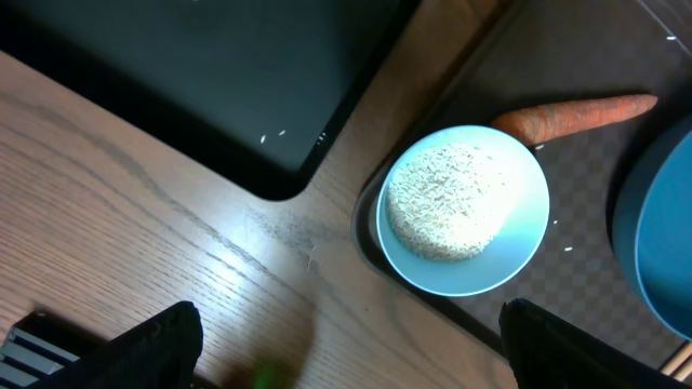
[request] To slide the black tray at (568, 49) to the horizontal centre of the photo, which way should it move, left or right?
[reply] left
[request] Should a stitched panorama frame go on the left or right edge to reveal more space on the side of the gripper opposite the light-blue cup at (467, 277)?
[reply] left
